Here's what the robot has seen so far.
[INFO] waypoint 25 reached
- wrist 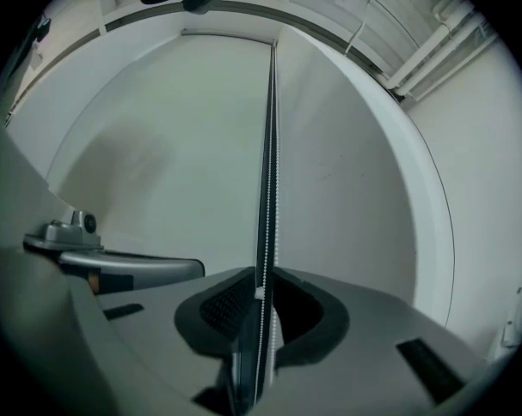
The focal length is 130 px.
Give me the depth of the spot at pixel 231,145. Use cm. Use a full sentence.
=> From the lens, the spot at pixel 231,145 is about 27 centimetres away.
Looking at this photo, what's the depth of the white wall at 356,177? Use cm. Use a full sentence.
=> The white wall at 356,177 is at a depth of 8 centimetres.
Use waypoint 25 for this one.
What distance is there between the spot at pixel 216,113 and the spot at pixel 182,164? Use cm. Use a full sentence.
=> In the real scene, the spot at pixel 216,113 and the spot at pixel 182,164 are separated by 17 centimetres, point to point.
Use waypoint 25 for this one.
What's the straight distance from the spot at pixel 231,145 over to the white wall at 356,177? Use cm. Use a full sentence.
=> The direct distance between the spot at pixel 231,145 and the white wall at 356,177 works out to 26 centimetres.
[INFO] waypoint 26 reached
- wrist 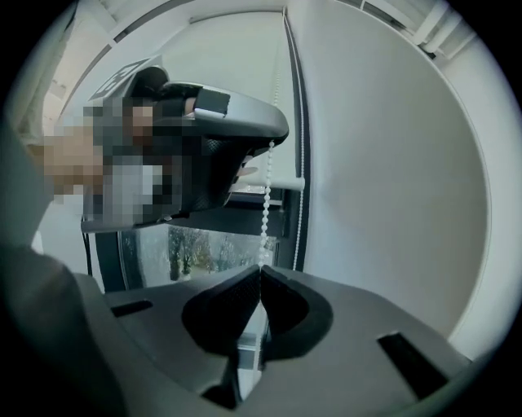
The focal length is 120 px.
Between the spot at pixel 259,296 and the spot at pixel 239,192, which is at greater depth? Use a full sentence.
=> Comparing how far the spot at pixel 259,296 and the spot at pixel 239,192 are from the camera, the farther is the spot at pixel 239,192.
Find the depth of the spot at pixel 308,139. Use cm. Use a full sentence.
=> The spot at pixel 308,139 lies at roughly 23 centimetres from the camera.
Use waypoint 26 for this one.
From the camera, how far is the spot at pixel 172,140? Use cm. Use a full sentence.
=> The z-distance from the camera to the spot at pixel 172,140 is 8 centimetres.
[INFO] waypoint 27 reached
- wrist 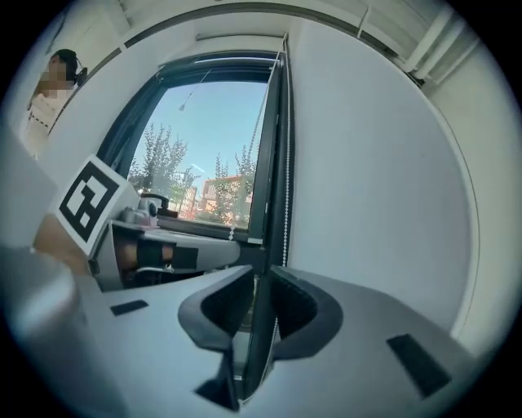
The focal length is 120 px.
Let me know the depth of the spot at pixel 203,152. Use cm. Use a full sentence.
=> Along the camera's viewing axis, the spot at pixel 203,152 is 39 centimetres out.
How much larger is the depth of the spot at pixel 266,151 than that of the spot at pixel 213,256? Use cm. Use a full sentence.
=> Behind the spot at pixel 213,256, at a greater camera distance, sits the spot at pixel 266,151, by 18 centimetres.
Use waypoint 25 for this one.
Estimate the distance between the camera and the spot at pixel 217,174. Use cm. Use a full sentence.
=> The spot at pixel 217,174 appears at a camera distance of 25 centimetres.
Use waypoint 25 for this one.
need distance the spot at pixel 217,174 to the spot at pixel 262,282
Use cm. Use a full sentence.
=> In the real scene, the spot at pixel 217,174 and the spot at pixel 262,282 are separated by 23 centimetres, point to point.
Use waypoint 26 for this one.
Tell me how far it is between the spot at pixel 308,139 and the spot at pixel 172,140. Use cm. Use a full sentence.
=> The distance from the spot at pixel 308,139 to the spot at pixel 172,140 is 24 centimetres.
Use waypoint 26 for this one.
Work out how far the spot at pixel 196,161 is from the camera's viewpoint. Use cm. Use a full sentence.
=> The spot at pixel 196,161 lies at roughly 10 centimetres from the camera.
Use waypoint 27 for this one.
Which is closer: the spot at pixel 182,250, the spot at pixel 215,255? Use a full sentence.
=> Weighing the spot at pixel 182,250 against the spot at pixel 215,255 for camera distance, the nearer is the spot at pixel 182,250.
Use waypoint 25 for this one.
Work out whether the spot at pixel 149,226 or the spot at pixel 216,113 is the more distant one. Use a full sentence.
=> Ranking the spot at pixel 149,226 and the spot at pixel 216,113 by depth, the farther comes out as the spot at pixel 216,113.
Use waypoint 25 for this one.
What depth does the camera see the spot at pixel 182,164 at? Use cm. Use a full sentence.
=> Looking through the camera, the spot at pixel 182,164 is about 23 centimetres away.
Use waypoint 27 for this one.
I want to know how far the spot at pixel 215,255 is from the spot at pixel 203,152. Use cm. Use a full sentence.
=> The straight-line distance between the spot at pixel 215,255 and the spot at pixel 203,152 is 40 centimetres.
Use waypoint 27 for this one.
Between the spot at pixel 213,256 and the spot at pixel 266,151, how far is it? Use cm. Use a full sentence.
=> Between the spot at pixel 266,151 and the spot at pixel 213,256, the distance is 27 centimetres.
